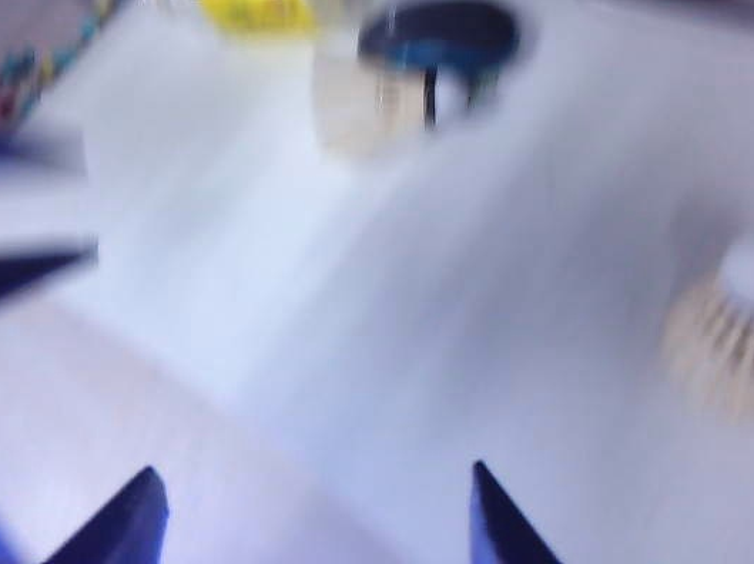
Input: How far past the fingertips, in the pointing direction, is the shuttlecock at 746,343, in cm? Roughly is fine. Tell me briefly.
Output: Roughly 11 cm.
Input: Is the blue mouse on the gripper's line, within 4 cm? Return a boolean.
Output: False
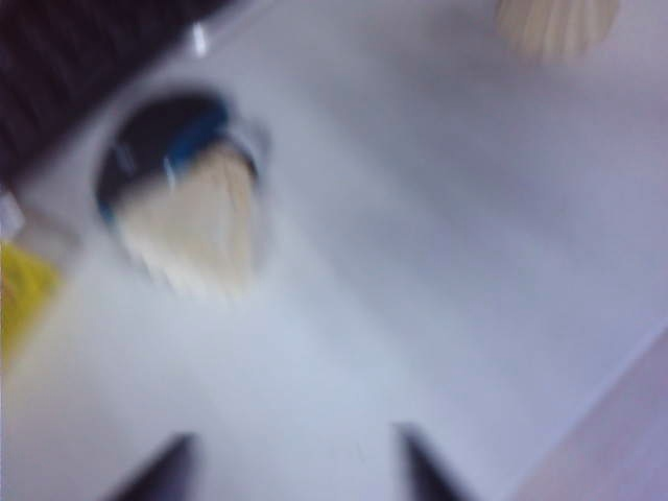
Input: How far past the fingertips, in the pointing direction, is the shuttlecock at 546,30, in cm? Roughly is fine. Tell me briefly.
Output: Roughly 21 cm.
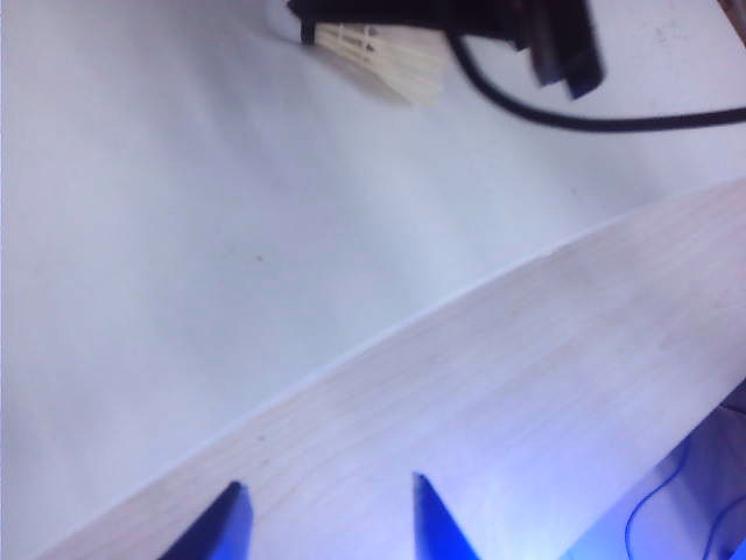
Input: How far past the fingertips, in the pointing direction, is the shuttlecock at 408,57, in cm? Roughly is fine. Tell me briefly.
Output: Roughly 24 cm.
